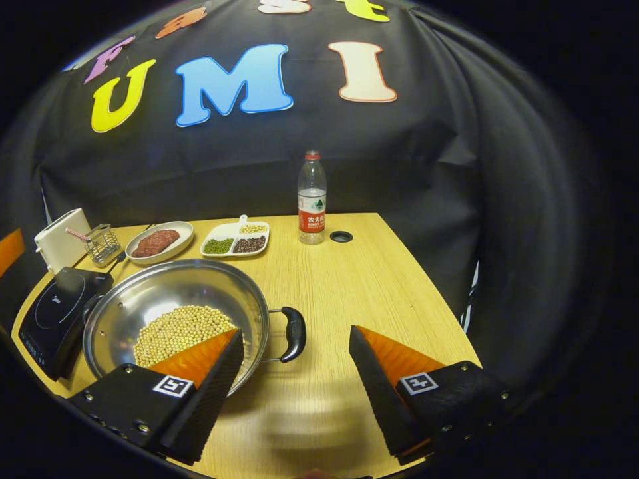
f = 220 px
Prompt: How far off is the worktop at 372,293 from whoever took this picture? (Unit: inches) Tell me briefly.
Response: The distance from the camera to the worktop at 372,293 is 13.6 inches.

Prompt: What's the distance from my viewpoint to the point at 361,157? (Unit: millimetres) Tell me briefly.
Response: The point at 361,157 is at a depth of 558 millimetres.

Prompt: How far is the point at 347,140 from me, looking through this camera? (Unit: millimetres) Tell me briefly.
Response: The camera is separated from the point at 347,140 by 533 millimetres.

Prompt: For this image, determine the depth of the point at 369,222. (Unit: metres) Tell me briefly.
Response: The distance from the camera to the point at 369,222 is 0.594 metres.

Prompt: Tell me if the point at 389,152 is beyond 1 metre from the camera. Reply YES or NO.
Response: NO

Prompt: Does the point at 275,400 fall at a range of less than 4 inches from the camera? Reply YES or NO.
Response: NO

